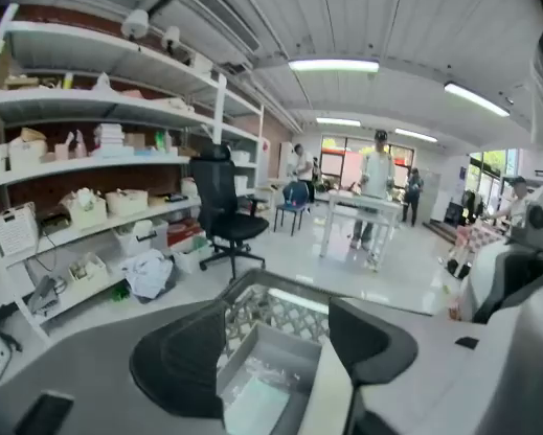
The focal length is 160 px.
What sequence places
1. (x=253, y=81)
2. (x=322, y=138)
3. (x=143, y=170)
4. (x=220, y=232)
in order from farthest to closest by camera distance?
(x=322, y=138)
(x=253, y=81)
(x=143, y=170)
(x=220, y=232)

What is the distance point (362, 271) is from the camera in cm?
160.0

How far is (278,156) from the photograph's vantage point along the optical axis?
475.3cm

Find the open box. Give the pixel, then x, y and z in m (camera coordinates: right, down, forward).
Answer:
[285,345], at (0.022, 0.219, 0.222)

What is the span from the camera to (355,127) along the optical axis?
4546 millimetres

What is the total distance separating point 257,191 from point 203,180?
1.35m

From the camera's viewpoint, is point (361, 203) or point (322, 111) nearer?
point (361, 203)

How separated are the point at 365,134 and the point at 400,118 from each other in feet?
6.20

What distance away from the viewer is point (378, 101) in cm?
256.1

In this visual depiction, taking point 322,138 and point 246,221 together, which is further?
point 322,138

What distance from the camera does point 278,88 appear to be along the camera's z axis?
2985 mm

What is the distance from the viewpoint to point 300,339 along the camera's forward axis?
203 mm

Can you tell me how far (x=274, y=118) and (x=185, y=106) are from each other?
3402mm

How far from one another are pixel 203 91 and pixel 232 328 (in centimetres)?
215.3

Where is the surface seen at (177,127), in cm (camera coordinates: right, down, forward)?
(-110.2, -106.7, 157.0)

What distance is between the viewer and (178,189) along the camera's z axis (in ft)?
6.21

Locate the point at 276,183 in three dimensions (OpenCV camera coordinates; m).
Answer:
(0.121, -0.810, 3.702)

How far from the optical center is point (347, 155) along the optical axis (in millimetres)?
4965
